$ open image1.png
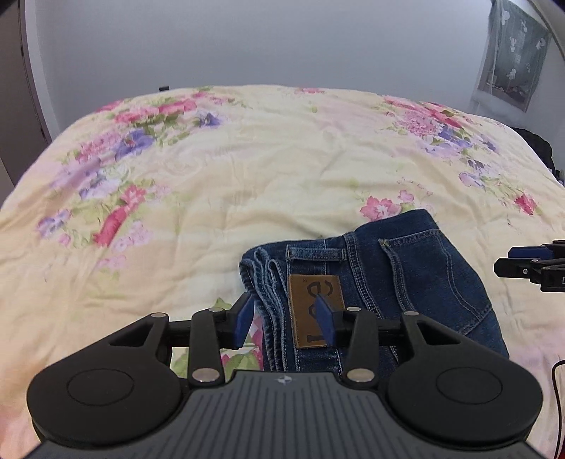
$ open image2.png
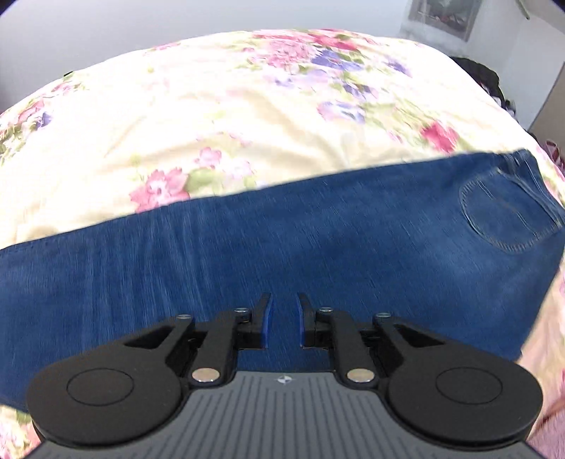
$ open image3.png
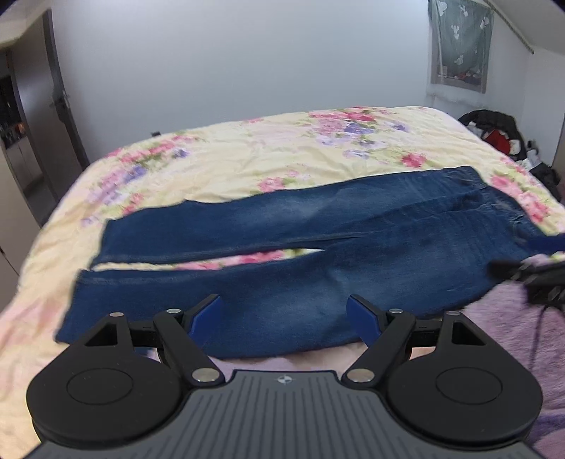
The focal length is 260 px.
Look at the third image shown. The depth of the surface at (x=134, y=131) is 1961 millimetres.
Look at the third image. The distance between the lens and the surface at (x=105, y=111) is 1783 millimetres.
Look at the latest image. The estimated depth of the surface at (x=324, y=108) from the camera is 2012 millimetres.
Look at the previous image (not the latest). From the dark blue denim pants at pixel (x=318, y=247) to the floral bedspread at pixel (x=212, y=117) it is 240 millimetres.
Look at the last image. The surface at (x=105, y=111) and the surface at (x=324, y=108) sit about 1974 millimetres from each other.
